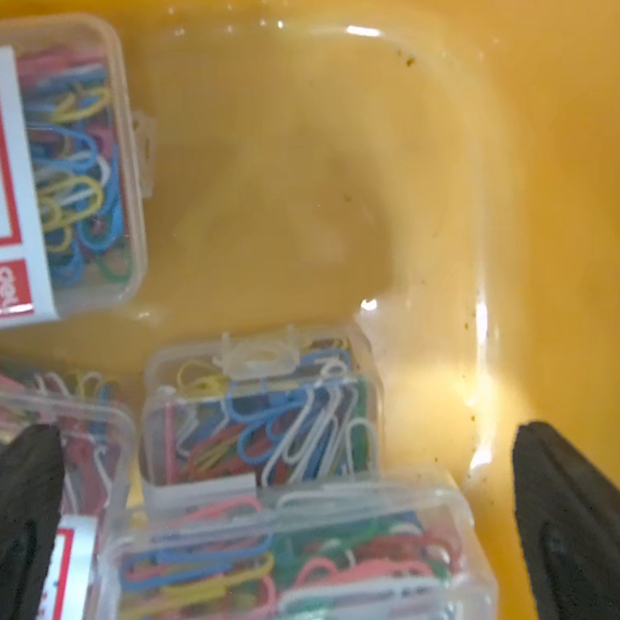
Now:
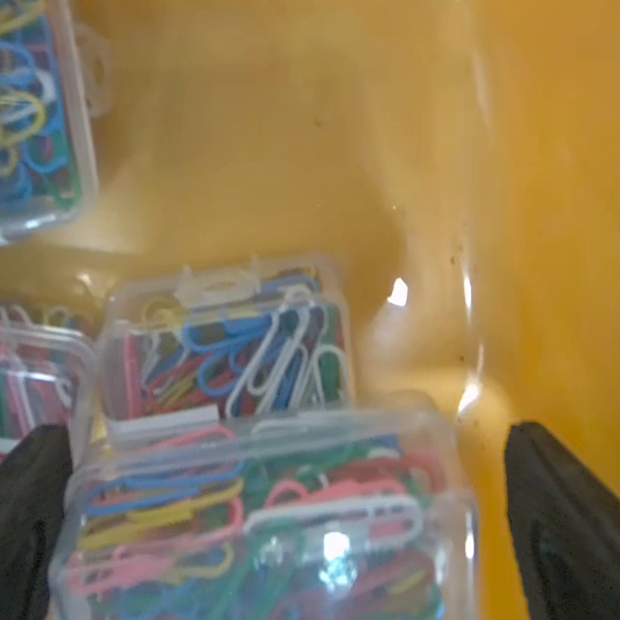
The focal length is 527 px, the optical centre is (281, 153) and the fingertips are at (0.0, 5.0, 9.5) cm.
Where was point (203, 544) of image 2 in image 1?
out of view
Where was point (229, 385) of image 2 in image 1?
[266, 453]
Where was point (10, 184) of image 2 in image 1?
[64, 261]
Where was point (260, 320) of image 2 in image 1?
[298, 393]
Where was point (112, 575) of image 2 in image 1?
out of view
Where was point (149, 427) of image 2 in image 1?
[186, 495]
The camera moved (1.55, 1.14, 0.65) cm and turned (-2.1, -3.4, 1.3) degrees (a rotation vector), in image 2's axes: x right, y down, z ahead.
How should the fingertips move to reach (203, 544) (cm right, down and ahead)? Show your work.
In image 1: out of view, so can't triangulate
Depth: about 8.4 cm
Right of the camera: about -1.3 cm
Down from the camera: about 5.9 cm
Offset = (right, down, depth) - fingertips = (-1.3, 5.9, 8.4) - (0.0, 5.0, 9.5) = (-1.3, 0.9, -1.1) cm
Would the fingertips close on that exact spot? yes
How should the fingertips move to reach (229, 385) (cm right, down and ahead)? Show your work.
In image 1: (266, 453)
Lens distortion: small
With the camera's turn undone = (266, 453) rotated by (2.1, 3.4, -1.3) degrees = (304, 428)
Shift in x = 304 - 229 = 75 px
Pixels from centre = 304 - 281 = 23 px
Depth = (focal length * move right - pixels from centre * move ahead) / shift = (527 * 1.55 - 23 * 0.65) / 75 = (816.85 - 14.95) / 75 = 801.9 / 75 = 10.7 cm
Right of the camera: about -1.1 cm
Down from the camera: about 4.4 cm
Offset = (right, down, depth) - fingertips = (-1.1, 4.4, 10.7) - (0.0, 5.0, 9.5) = (-1.1, -0.6, 1.2) cm
Would the fingertips close on that exact spot? maybe
